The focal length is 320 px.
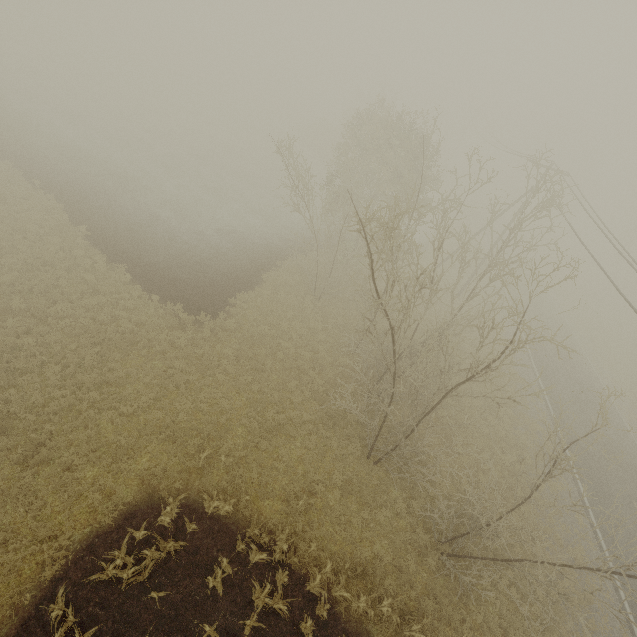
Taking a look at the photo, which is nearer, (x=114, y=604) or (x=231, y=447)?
(x=114, y=604)

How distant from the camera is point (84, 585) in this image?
949 cm

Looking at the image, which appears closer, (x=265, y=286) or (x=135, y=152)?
(x=265, y=286)

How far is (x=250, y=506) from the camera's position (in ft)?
40.7

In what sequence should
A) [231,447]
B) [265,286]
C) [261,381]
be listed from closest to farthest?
[231,447] < [261,381] < [265,286]

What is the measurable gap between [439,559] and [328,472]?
5.62 metres

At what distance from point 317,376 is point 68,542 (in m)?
11.4

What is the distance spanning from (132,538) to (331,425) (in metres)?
8.74

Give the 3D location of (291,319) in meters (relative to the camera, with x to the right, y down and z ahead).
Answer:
(-1.71, 0.09, 19.92)

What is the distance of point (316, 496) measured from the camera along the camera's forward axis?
13477 mm

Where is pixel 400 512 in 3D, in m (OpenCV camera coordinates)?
(3.62, 8.52, 14.02)

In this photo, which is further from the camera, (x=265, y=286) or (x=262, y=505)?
(x=265, y=286)

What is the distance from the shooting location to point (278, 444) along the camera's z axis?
14062 mm

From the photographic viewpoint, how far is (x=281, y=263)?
80.5 feet

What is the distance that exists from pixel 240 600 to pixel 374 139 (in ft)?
80.3

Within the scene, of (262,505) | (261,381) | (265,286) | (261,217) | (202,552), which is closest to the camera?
(202,552)

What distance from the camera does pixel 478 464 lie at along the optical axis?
17344mm

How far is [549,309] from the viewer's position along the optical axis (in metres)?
35.0

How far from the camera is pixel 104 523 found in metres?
10.6

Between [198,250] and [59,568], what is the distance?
17.7 metres
